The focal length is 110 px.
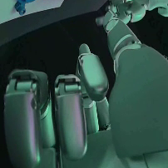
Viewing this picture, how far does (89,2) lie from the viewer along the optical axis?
1.654ft

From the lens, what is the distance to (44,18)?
0.36 meters

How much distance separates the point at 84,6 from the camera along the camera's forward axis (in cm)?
50.5

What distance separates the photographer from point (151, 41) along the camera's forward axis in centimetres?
254.9

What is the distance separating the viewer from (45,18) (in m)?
0.37

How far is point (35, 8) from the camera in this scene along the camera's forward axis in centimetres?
26.2

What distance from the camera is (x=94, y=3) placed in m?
0.57

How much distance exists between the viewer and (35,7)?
0.26 meters
